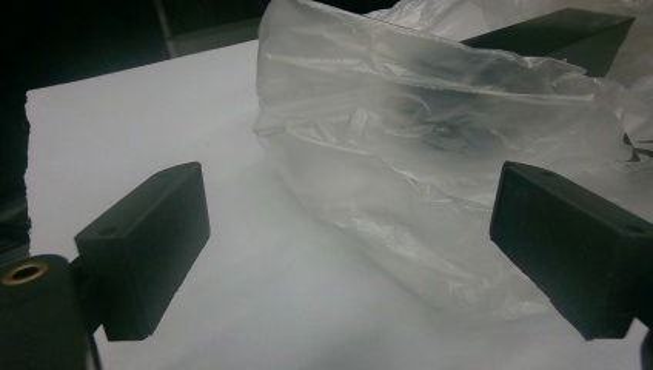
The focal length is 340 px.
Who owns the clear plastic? Can't tell from the photo.
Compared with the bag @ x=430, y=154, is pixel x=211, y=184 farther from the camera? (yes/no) yes
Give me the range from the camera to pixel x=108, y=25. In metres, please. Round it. ~1.27 m
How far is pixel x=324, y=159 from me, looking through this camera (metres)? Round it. ~0.17 m
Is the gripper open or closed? The gripper is open, with its two fingers wide apart.
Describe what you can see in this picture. Two dark gripper fingers are spread apart over a white surface, with crumpled clear plastic and a dark object behind it.
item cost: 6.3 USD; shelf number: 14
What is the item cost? The item cost is 6.3 USD.
